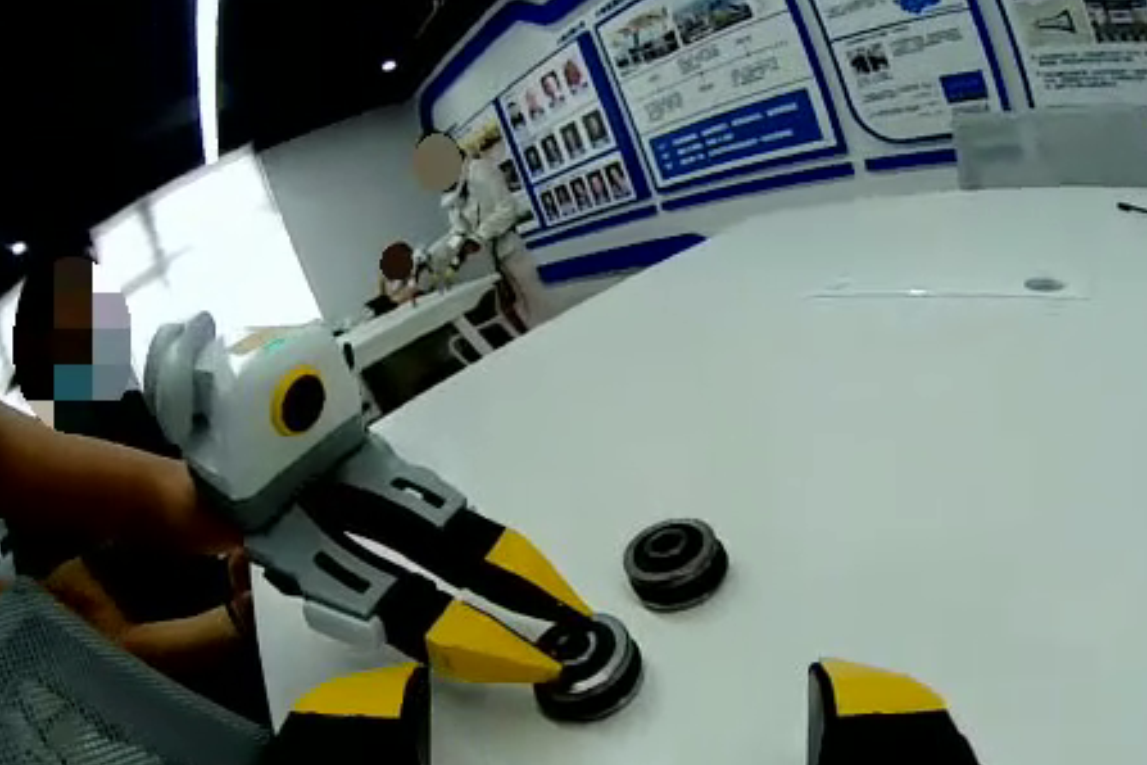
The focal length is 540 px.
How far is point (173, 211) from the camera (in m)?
2.793
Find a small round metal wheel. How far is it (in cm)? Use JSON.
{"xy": [673, 560], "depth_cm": 21.6}
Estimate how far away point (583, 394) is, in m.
0.497
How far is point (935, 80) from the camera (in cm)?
147.3
